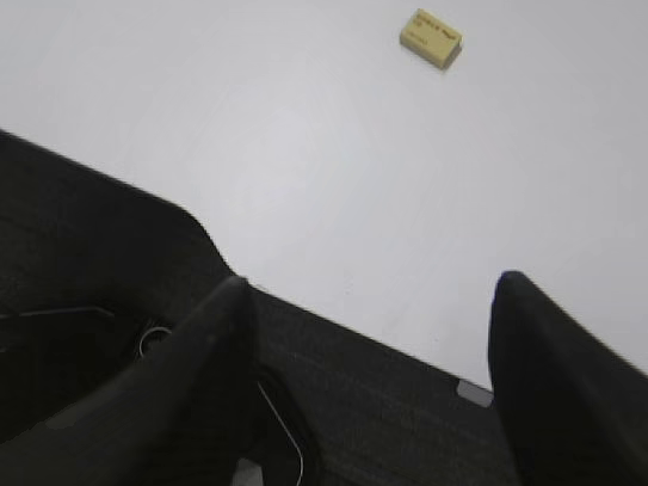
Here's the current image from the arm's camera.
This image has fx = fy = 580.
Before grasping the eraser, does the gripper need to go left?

no

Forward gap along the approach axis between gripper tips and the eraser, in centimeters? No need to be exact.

About 26cm along the axis.

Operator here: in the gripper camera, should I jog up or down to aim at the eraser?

Up.

